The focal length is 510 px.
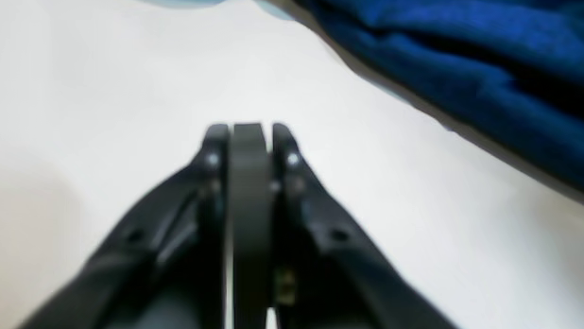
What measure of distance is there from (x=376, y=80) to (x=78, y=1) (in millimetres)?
121

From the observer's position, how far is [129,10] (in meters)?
0.199

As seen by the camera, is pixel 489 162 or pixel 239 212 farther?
pixel 489 162

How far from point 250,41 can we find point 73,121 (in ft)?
0.243

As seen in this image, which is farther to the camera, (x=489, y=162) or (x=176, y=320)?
(x=489, y=162)

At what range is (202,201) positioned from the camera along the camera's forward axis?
9.5 centimetres

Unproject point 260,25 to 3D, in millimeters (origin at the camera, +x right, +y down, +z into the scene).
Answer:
(-13, -55, 206)

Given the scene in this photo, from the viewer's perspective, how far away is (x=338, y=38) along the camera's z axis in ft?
0.677

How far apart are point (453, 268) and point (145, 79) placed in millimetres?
131

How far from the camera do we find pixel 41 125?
17.8 cm

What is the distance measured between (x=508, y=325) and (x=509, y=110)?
0.076 metres

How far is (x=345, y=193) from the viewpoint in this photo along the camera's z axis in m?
0.188

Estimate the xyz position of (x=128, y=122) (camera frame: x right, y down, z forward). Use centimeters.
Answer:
(-6.0, -1.5, 18.3)

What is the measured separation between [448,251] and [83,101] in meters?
0.142

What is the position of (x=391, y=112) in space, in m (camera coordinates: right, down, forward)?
(0.038, -0.020, 0.203)

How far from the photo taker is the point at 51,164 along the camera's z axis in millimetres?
174

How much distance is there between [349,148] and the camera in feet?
0.638

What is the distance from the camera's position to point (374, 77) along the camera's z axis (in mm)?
207

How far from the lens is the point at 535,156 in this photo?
200 millimetres

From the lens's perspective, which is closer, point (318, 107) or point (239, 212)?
point (239, 212)
